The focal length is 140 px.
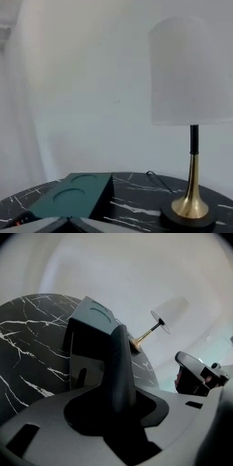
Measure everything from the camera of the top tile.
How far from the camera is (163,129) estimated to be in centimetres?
49.7

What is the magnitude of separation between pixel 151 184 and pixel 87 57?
58.0 cm

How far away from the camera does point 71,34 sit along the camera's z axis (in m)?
0.68

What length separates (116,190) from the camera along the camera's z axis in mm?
421

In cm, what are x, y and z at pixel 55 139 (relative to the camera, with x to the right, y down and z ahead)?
(-40.0, 14.5, 85.6)

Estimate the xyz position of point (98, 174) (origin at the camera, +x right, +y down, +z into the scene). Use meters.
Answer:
(-0.048, 0.174, 0.404)

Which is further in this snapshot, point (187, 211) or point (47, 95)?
point (47, 95)

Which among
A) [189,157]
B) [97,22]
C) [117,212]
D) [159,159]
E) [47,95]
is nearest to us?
[117,212]

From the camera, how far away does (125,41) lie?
53.5 cm

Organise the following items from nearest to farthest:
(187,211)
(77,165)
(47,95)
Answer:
(187,211) → (77,165) → (47,95)

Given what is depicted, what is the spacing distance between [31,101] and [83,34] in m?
0.67

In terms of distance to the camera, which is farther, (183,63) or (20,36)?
(20,36)

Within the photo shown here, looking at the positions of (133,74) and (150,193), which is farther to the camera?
(133,74)

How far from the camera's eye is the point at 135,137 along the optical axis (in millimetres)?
556

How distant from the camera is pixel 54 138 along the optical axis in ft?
2.83

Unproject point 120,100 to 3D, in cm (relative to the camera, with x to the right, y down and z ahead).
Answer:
(1.5, -6.2, 57.8)

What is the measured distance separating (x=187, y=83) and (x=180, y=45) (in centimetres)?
5.9

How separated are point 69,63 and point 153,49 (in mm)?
564

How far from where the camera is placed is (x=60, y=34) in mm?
716

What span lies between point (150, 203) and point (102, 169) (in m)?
0.37

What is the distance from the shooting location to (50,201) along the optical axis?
25.5 centimetres

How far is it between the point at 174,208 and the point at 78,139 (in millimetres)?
577

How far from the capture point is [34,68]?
0.90m
